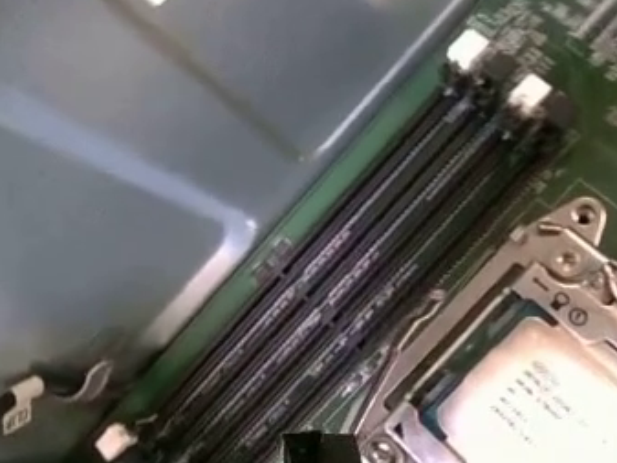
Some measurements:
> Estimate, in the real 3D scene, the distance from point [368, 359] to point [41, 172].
10.6 cm
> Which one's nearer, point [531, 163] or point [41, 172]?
Point [41, 172]
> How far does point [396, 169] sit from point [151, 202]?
7.3 cm
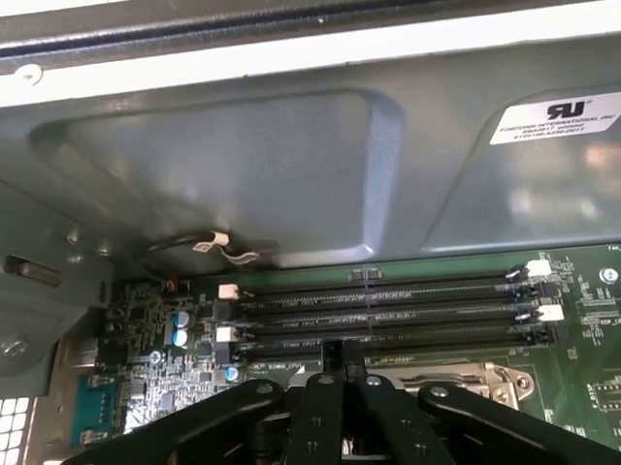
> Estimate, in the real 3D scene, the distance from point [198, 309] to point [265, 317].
3.7 cm
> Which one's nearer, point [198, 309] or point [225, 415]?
Point [225, 415]
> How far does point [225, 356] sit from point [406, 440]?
11.1 cm
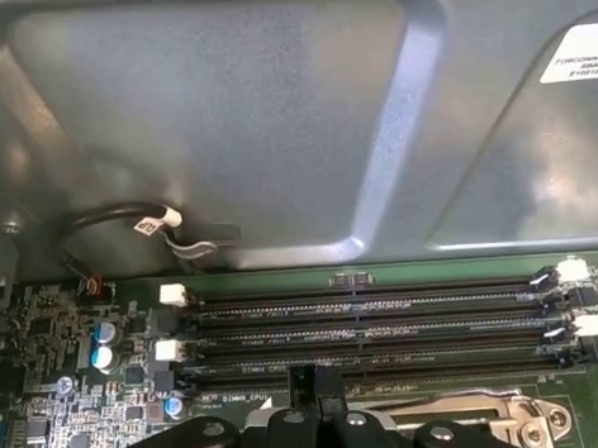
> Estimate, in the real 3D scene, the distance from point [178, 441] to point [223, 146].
7.2 cm
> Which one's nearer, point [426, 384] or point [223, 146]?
Point [223, 146]
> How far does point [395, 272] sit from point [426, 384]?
4.3 cm
